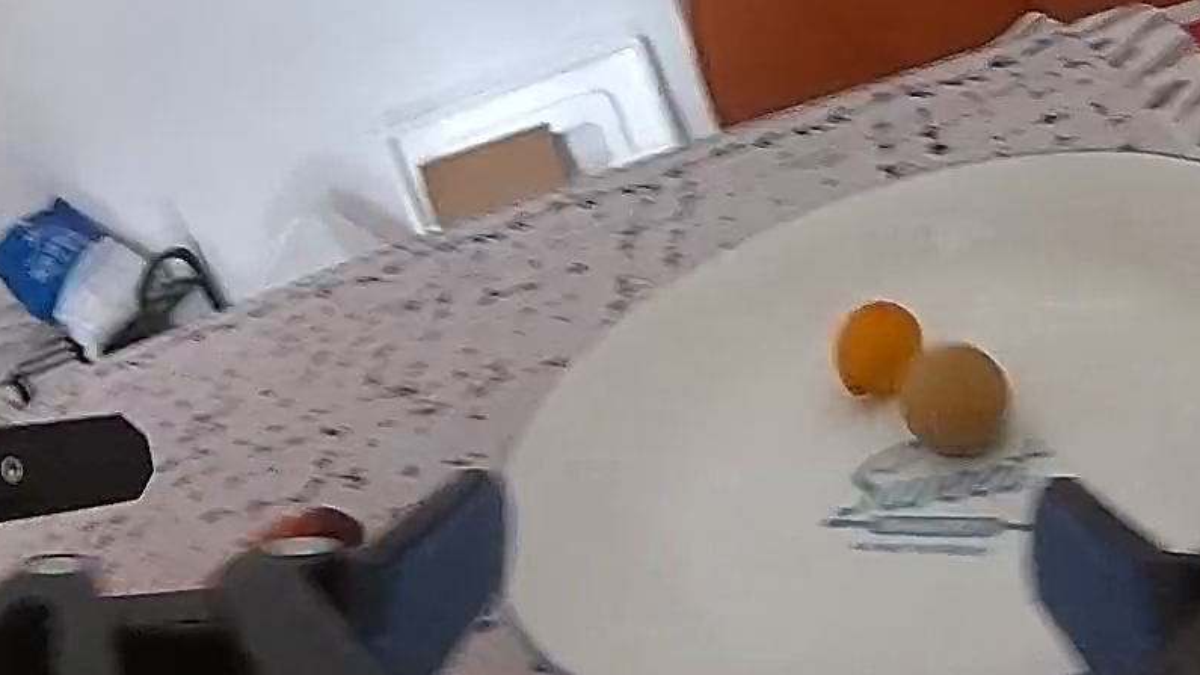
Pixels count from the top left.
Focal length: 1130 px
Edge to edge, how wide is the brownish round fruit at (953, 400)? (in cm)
About 2.6 cm.
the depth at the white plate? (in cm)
About 26.4 cm.
